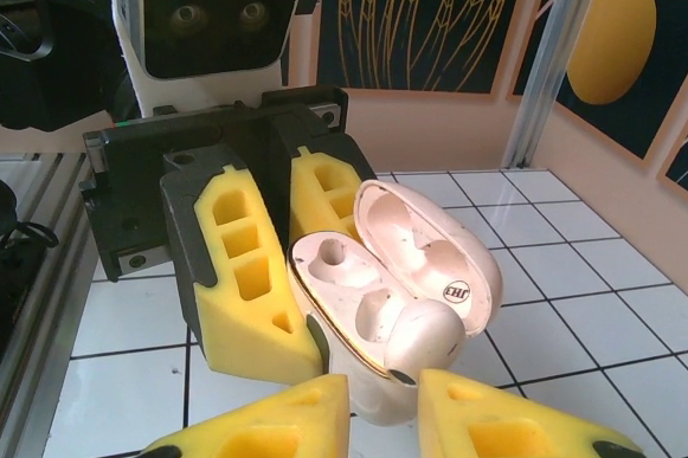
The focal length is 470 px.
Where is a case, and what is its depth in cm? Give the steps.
Pixel: (391, 304)
Opposite edges: (325, 365), (446, 213)
Apparent span = sqrt((446 - 325)^2 + (365 - 213)^2) = 194 px
True span ≈ 4.8 cm
Distance = focal length * true span / apparent span = 470 * 4.8 / 194 = 11.6 cm
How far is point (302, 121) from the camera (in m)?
0.17
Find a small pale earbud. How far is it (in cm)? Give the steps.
Pixel: (428, 334)
Opposite edges: (404, 382), (444, 303)
Apparent span = sqrt((444 - 404)^2 + (382 - 303)^2) = 89 px
True span ≈ 2.0 cm
Distance = focal length * true span / apparent span = 470 * 2.0 / 89 = 10.6 cm
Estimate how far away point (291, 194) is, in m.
0.16
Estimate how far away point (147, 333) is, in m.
0.44
